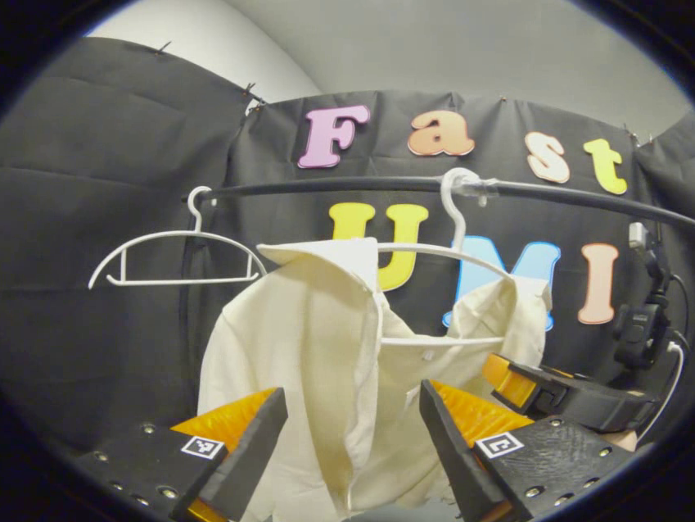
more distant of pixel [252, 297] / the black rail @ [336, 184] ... black rail @ [336, 184]
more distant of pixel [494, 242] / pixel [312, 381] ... pixel [494, 242]
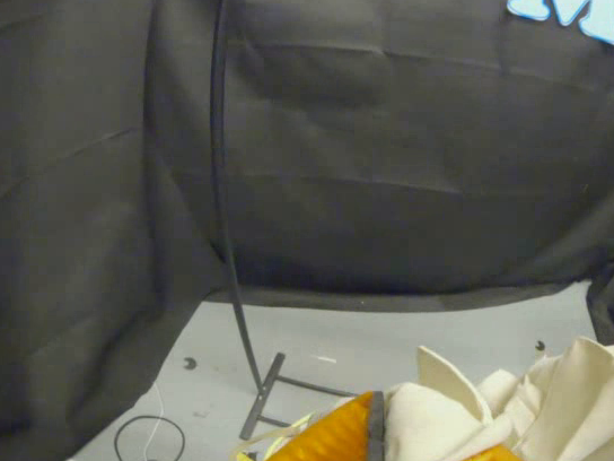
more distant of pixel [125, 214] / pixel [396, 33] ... pixel [125, 214]
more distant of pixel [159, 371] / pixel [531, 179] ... pixel [159, 371]
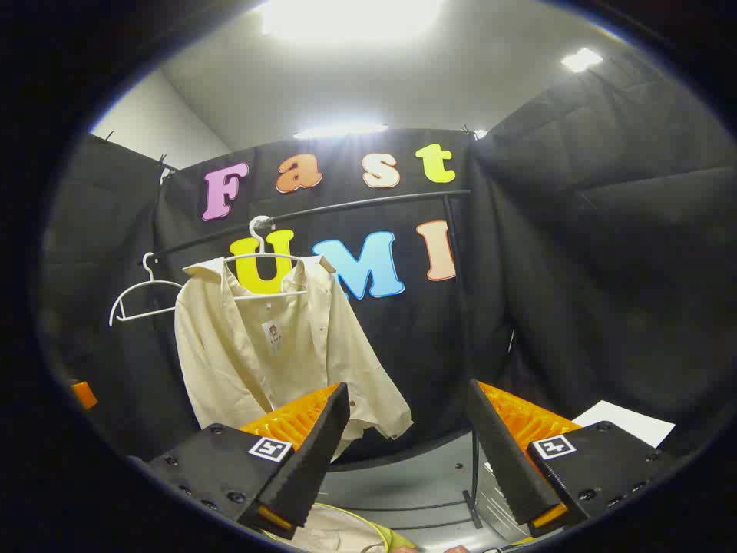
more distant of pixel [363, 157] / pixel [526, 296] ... pixel [363, 157]
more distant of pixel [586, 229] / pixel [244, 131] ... pixel [244, 131]
